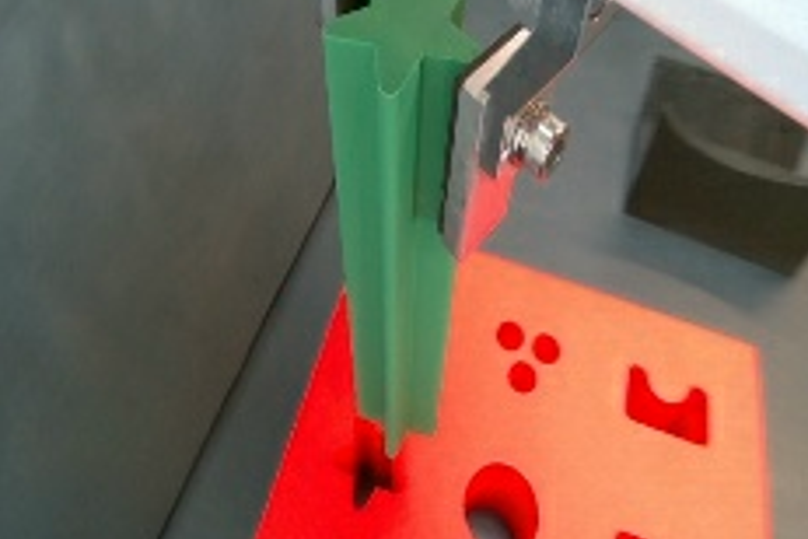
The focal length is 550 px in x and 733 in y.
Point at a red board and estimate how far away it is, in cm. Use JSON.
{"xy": [620, 449], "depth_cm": 27.5}
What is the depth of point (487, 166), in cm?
11.1
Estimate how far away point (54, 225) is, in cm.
28.3
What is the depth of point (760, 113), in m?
0.42
